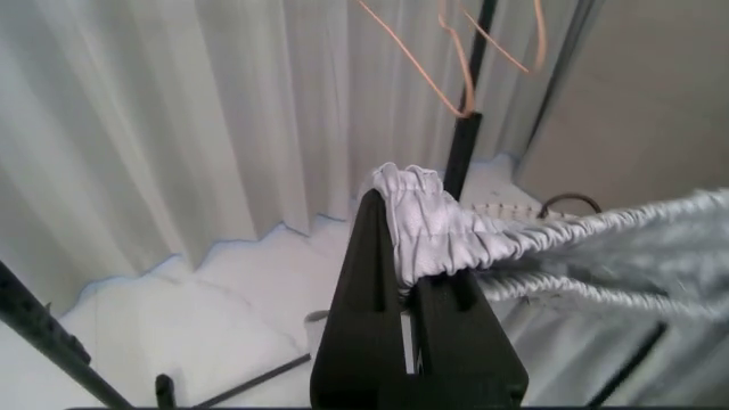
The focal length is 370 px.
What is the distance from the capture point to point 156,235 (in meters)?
1.226

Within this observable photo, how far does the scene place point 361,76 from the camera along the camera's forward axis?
47.33 inches

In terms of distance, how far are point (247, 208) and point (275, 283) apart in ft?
0.888

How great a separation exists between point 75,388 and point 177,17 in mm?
1003

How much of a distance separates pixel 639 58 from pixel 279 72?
1.162 meters

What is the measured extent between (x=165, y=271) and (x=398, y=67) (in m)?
1.063

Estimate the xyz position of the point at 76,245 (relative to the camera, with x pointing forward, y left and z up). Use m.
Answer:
(1.120, 0.855, -0.119)

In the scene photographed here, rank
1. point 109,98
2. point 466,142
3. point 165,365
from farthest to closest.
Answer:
point 165,365
point 109,98
point 466,142

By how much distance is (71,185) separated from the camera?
38.89 inches

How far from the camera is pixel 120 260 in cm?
118.8

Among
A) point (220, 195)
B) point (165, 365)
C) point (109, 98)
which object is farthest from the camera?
point (220, 195)

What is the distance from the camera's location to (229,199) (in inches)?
49.35

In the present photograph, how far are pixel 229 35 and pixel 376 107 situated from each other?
1.759ft

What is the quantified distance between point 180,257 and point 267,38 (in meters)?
0.804

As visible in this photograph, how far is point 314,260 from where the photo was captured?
1.353 m

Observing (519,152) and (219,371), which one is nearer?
(219,371)

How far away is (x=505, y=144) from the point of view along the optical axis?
182.7cm

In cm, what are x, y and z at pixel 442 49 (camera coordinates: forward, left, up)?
(125.2, -28.5, 53.2)

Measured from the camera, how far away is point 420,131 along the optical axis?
4.835 feet

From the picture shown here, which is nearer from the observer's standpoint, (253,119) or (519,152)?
(253,119)

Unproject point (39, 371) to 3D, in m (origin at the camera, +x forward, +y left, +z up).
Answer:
(1.020, 0.881, -0.459)

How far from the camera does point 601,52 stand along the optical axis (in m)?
1.281
